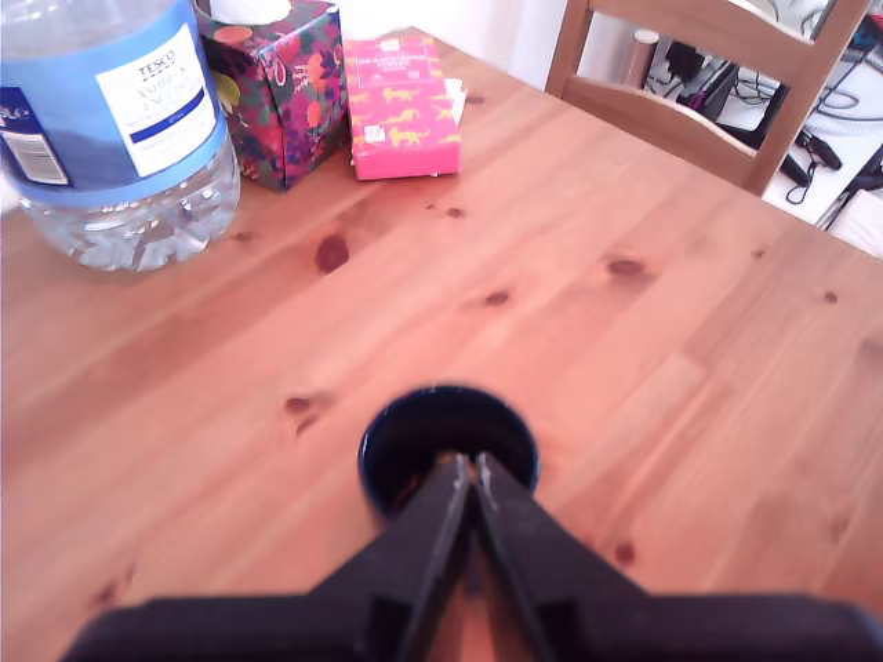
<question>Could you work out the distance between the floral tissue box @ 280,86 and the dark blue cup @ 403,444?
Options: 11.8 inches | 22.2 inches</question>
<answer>11.8 inches</answer>
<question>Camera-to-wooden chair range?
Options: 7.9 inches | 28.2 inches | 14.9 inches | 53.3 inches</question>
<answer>28.2 inches</answer>
